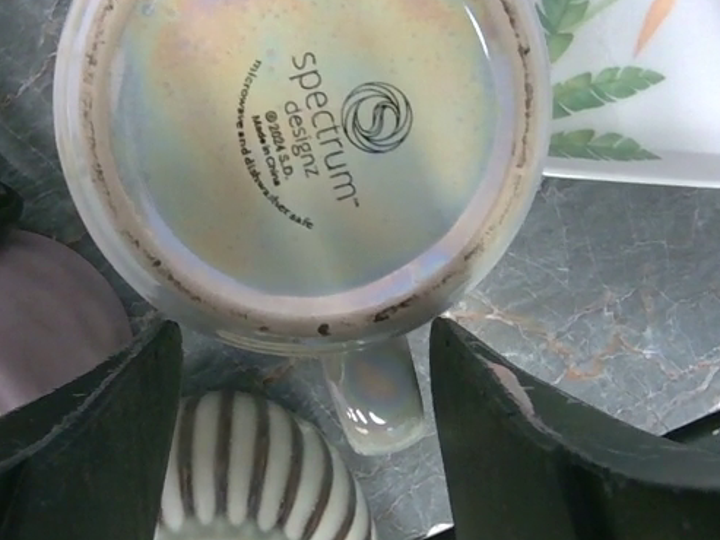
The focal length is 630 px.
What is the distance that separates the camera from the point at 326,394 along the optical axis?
0.241m

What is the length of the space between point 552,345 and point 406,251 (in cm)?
15.8

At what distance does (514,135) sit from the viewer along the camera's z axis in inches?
4.29

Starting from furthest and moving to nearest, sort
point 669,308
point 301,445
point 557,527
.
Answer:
point 669,308, point 301,445, point 557,527

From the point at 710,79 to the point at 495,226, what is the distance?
167 millimetres

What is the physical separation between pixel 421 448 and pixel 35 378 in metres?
0.153

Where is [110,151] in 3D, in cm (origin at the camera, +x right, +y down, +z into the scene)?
(-4.1, -1.9, 9.9)

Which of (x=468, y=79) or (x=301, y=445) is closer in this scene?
(x=468, y=79)

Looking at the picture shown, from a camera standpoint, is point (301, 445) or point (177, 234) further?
point (301, 445)

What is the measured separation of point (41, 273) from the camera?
0.183 m

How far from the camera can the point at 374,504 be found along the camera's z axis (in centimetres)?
25.4

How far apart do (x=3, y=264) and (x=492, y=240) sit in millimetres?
139

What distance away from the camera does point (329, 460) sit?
7.77 inches

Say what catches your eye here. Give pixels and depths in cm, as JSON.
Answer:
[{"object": "iridescent mug", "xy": [303, 124], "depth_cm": 10.6}, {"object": "striped mug", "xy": [244, 504], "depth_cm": 16.9}, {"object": "grey table", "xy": [675, 285], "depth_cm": 25.3}]

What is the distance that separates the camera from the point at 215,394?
21.6cm

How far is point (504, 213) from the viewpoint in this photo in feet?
0.370

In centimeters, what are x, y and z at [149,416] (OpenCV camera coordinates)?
(-4.0, 2.8, 11.8)

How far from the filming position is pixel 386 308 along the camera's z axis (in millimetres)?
112
